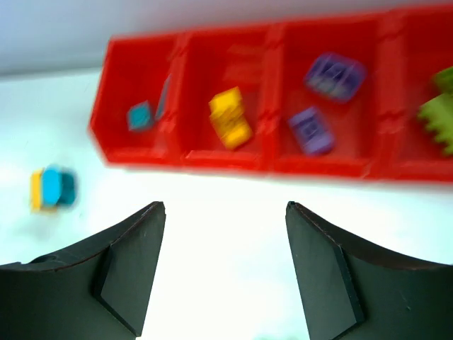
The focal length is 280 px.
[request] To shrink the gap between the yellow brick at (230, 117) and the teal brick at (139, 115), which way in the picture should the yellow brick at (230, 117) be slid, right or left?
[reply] left
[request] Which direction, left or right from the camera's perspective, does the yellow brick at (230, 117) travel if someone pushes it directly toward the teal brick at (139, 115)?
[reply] left
